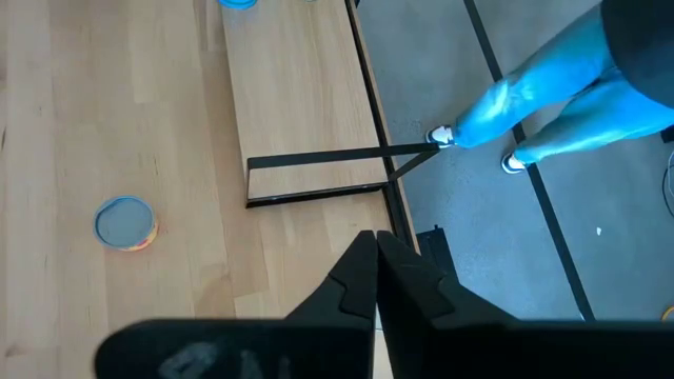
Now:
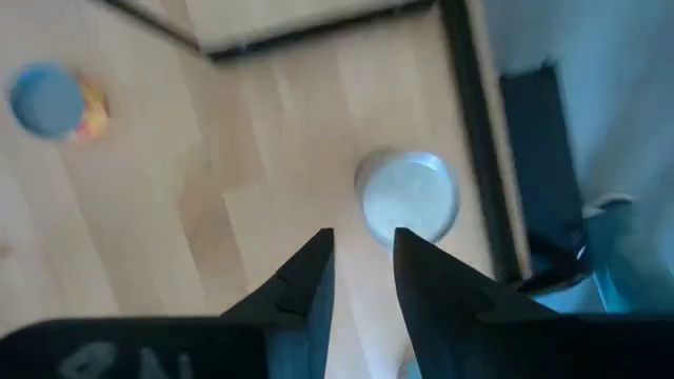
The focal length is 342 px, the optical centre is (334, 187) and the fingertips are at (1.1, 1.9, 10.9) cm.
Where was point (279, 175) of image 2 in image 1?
[279, 288]
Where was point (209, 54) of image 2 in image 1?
[248, 202]
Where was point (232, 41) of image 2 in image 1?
[268, 196]
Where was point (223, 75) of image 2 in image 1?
[249, 216]
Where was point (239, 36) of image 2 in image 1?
[274, 195]
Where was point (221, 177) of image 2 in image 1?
[235, 287]
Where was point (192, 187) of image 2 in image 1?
[210, 294]
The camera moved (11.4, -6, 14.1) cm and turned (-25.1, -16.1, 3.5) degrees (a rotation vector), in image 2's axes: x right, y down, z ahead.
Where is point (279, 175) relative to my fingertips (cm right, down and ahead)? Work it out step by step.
In image 1: (279, 288)
Lens distortion: small
Corrected for the turn = (279, 288) rotated by (25.1, 16.1, -3.5) degrees = (379, 134)
Disparity in x = 379 - 279 = 100 px
Pixels from centre = 379 - 334 = 45 px
Depth = (focal length × move right - pixels from centre × move ahead) / disparity = (342 × 11.4 - 45 × 14.1) / 100 = (3898.8 - 634.5) / 100 = 3264.3 / 100 = 32.6 cm
Right of the camera = (x - centre x) × depth / focal length = (279 - 334) × 32.6 / 342 = -5.2 cm
Down from the camera = (y - centre y) × depth / focal length = (175 - 187) × 32.6 / 342 = -1.1 cm
From the fingertips = (right, down, depth) - fingertips = (-5.2, -1.1, 32.6) - (1.1, 1.9, 10.9) = (-6.3, -3.0, 21.7) cm
Between the fingers? no
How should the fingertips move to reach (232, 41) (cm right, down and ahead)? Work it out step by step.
In image 1: (268, 196)
Lens distortion: small
Corrected for the turn = (268, 196) rotated by (25.1, 16.1, -3.5) degrees = (361, 39)
Disparity in x = 361 - 232 = 129 px
Pixels from centre = 361 - 334 = 27 px
Depth = (focal length × move right - pixels from centre × move ahead) / disparity = (342 × 11.4 - 27 × 14.1) / 129 = (3898.8 - 380.7) / 129 = 3518.1 / 129 = 27.3 cm
Right of the camera ≈ -8.3 cm
Down from the camera ≈ -11.8 cm
From the fingertips = (right, down, depth) - fingertips = (-8.3, -11.8, 27.3) - (1.1, 1.9, 10.9) = (-9.4, -13.7, 16.4) cm
Between the fingers? no
